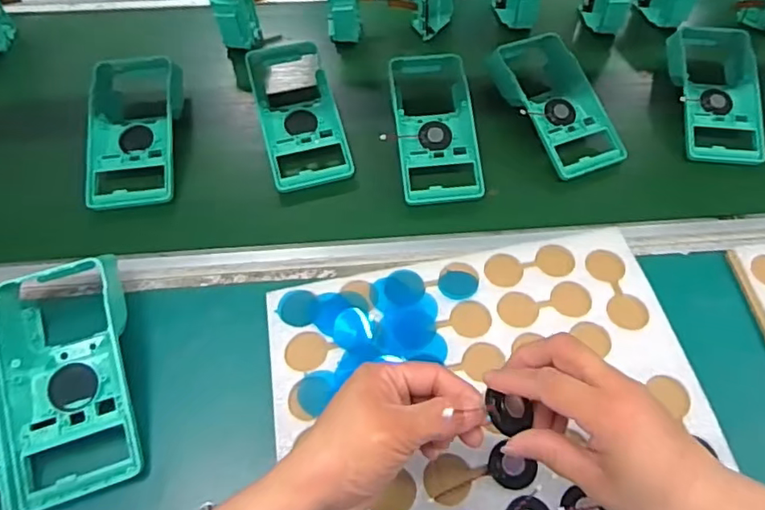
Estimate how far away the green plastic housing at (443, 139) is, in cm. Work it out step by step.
Opposite edges: (427, 55), (447, 203)
True span ≈ 15.6 cm
Span in pixels = sqrt((447 - 427)^2 + (203 - 55)^2) = 149 px
Focal length ≈ 570 px
Depth = focal length * true span / span in pixels = 570 * 15.6 / 149 = 59.7 cm
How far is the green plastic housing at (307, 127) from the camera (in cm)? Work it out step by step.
Opposite edges: (279, 43), (315, 188)
True span ≈ 16.2 cm
Span in pixels = sqrt((315 - 279)^2 + (188 - 43)^2) = 149 px
Depth = focal length * true span / span in pixels = 570 * 16.2 / 149 = 62.0 cm
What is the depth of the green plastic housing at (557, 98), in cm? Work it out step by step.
Opposite edges: (516, 41), (594, 172)
True span ≈ 16.7 cm
Span in pixels = sqrt((594 - 516)^2 + (172 - 41)^2) = 152 px
Depth = focal length * true span / span in pixels = 570 * 16.7 / 152 = 62.6 cm
